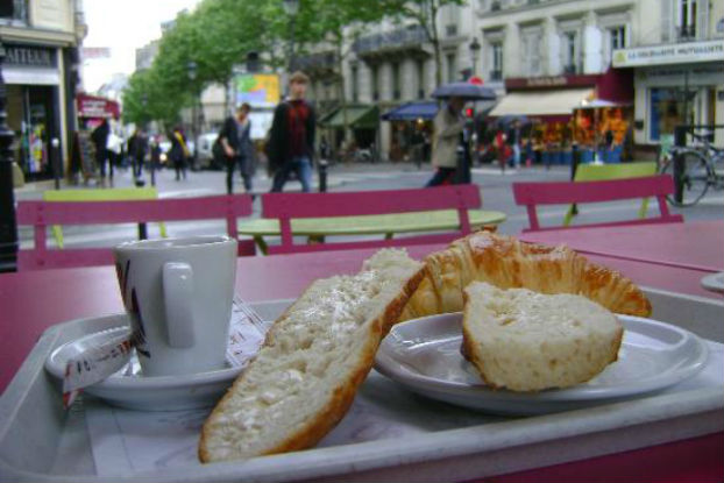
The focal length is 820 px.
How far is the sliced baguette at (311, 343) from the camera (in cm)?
71.1
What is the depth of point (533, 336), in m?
0.690
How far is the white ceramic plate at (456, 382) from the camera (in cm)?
81.4
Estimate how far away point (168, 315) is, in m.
0.865
